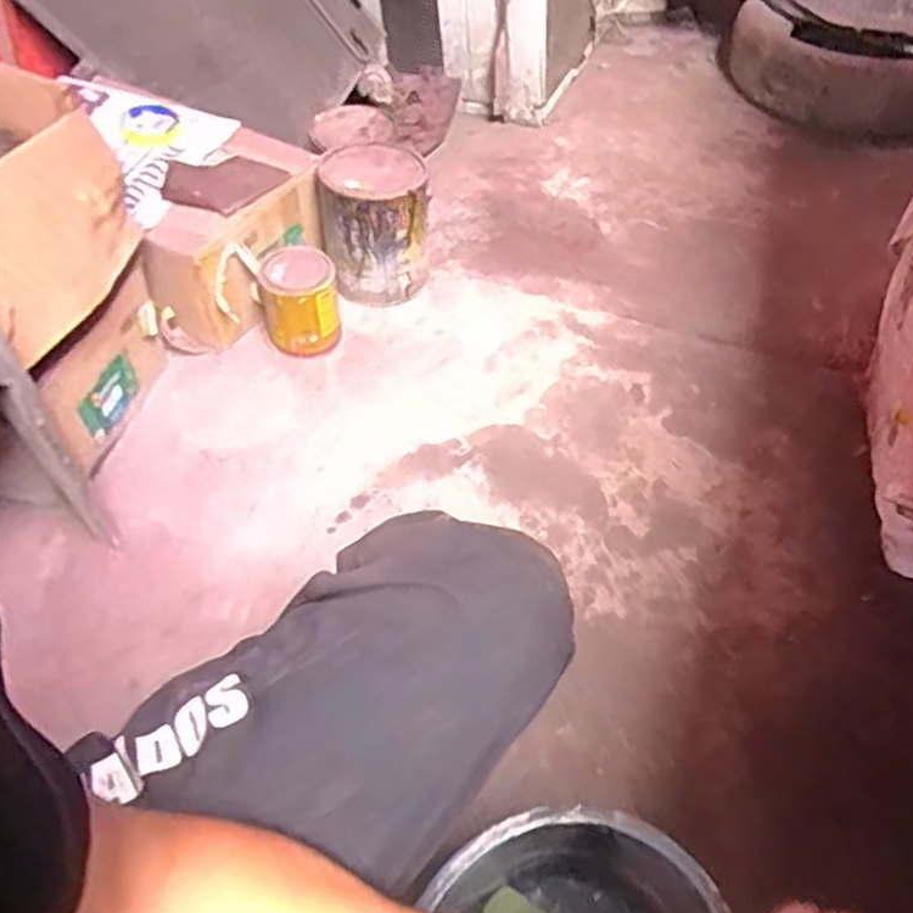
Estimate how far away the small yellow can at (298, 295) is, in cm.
118.0
